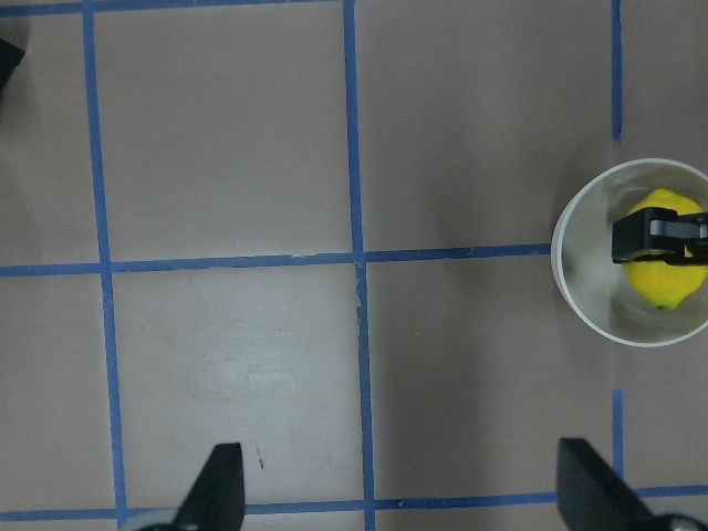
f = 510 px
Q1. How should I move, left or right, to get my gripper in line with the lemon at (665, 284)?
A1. Right

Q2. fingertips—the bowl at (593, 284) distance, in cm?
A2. 38.4 centimeters

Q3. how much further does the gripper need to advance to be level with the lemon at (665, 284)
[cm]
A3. 26.1 centimeters

